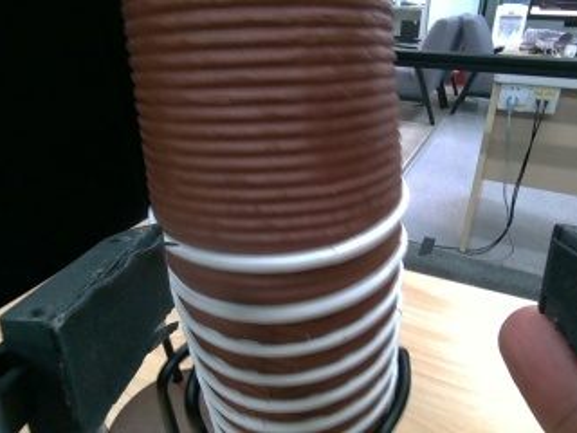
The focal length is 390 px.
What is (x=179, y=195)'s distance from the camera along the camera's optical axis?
4.22 inches

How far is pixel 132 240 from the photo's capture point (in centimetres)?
8.6

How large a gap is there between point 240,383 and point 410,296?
12.36 inches

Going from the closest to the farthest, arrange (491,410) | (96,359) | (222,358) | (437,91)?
(96,359)
(222,358)
(491,410)
(437,91)

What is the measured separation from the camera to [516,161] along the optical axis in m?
1.286

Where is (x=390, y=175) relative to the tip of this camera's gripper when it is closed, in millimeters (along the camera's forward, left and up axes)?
(2, -12, 18)

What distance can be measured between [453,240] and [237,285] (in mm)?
1672

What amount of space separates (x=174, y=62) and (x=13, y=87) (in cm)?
94.8

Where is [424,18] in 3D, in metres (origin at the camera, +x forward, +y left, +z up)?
(4.075, -1.462, 2.120)

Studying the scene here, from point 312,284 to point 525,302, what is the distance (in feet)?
1.226

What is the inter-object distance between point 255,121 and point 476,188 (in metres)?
1.517

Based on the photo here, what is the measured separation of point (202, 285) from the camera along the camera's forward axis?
112 mm

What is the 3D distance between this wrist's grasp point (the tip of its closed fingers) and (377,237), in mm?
7

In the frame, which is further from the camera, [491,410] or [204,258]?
[491,410]

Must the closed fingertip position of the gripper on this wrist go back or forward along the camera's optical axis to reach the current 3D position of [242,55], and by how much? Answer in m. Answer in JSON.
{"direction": "back", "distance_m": 0.023}

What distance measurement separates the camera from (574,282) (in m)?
0.073

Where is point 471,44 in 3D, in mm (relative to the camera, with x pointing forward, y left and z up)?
(2855, -1390, 1309)

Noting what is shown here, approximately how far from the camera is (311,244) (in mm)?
104

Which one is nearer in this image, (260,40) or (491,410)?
(260,40)

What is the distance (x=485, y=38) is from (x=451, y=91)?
670 mm

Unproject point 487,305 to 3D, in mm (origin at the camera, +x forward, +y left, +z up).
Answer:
(386, -205, -92)

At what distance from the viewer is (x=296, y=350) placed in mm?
119

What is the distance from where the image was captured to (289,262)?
0.341 feet

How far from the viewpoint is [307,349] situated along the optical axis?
0.119 metres

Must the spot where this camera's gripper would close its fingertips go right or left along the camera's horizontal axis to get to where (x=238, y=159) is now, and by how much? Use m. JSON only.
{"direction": "left", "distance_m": 0.030}

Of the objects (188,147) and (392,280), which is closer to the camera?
(188,147)

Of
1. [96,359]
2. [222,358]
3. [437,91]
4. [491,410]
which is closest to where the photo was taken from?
[96,359]
